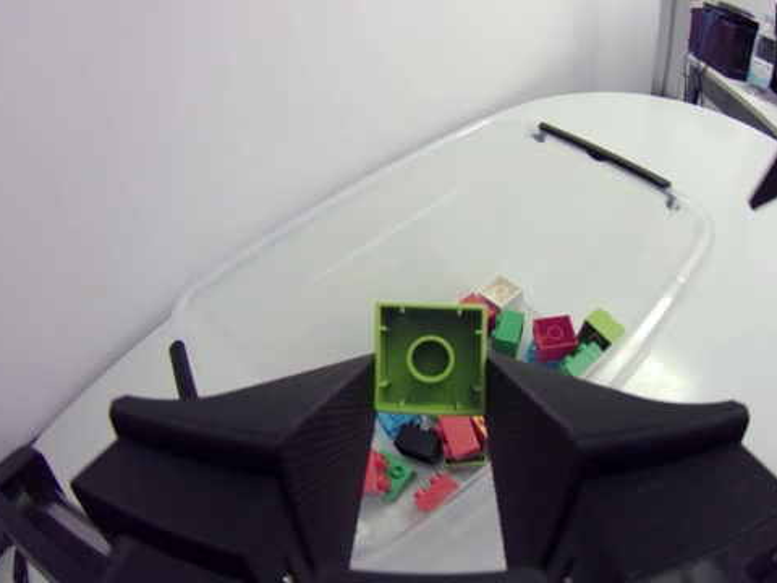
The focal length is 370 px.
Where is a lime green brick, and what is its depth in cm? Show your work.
Location: (431, 357)
Opposite edges: (428, 413), (431, 305)
Size in the image = sqrt((431 - 428)^2 + (413 - 305)^2) = 108 px
True size ≈ 3.1 cm
Distance = focal length * true size / size in the image = 370 * 3.1 / 108 = 10.6 cm
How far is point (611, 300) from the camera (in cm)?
26.9
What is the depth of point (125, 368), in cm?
36.8
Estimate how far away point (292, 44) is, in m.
0.37
